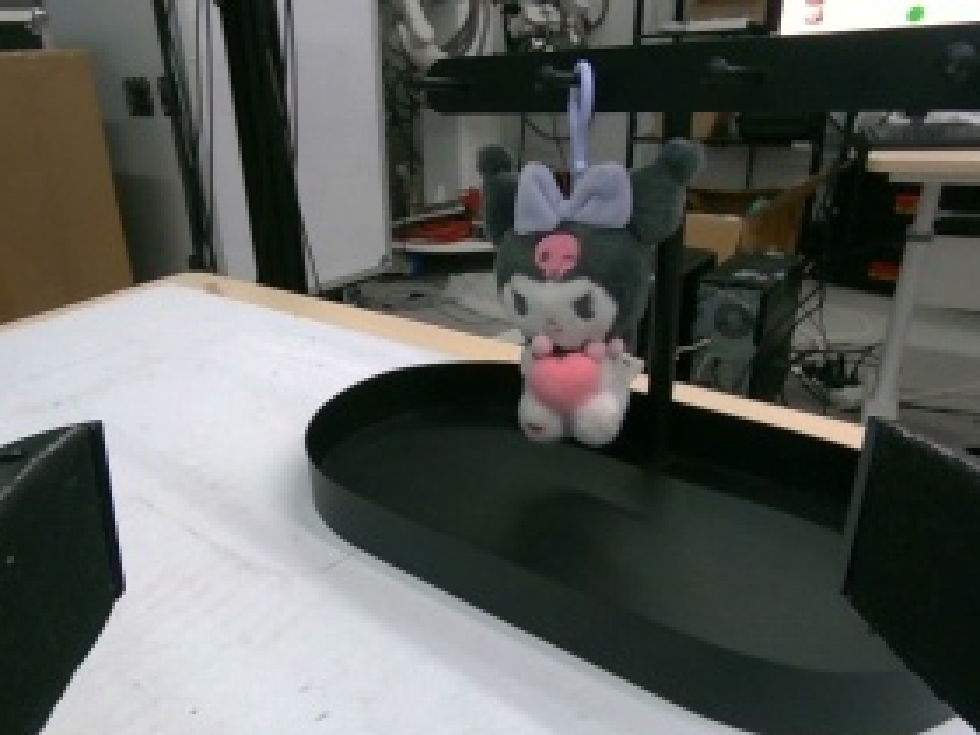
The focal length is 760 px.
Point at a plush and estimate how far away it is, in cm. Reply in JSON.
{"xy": [579, 239], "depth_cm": 31.1}
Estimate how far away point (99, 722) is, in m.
0.257
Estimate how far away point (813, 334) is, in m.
2.200
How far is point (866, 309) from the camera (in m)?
2.426
